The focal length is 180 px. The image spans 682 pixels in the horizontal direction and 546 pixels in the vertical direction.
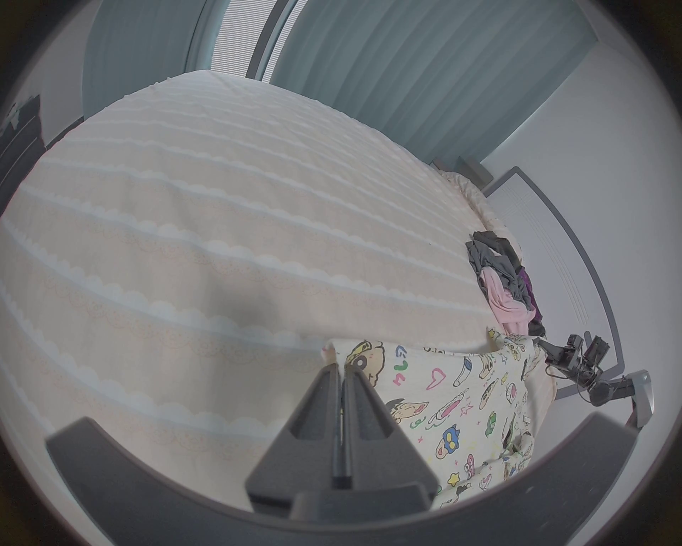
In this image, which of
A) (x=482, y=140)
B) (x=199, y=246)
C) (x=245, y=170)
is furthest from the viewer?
(x=482, y=140)

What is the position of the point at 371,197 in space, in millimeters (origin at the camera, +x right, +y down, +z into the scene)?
(66, -162, 372)

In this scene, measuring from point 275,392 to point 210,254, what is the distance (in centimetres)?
14.4

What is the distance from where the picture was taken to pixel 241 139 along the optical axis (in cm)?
28.2

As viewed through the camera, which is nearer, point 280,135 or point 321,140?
point 280,135

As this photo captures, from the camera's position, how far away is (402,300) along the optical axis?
259mm

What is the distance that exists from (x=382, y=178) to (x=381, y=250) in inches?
11.03

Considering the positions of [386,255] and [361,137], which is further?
[361,137]

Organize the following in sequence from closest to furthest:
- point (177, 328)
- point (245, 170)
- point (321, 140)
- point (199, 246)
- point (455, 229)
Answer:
point (177, 328) < point (199, 246) < point (245, 170) < point (321, 140) < point (455, 229)

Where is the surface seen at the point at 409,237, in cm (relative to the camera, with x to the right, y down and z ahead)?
(14.3, -7.4, 36.3)

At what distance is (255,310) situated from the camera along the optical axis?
15.9cm

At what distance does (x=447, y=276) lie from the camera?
1.195 feet

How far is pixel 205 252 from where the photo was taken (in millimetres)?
160

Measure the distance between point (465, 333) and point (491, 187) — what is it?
1.543 meters

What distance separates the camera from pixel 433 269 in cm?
34.7

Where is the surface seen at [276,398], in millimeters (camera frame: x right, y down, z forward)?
(-53, 104, 130)

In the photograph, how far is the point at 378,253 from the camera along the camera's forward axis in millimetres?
286

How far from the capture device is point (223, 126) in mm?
284

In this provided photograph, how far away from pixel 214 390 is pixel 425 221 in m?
0.522

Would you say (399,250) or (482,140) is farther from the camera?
(482,140)

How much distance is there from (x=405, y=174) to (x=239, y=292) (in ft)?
2.192

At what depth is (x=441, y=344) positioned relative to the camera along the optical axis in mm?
254

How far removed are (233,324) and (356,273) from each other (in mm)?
157
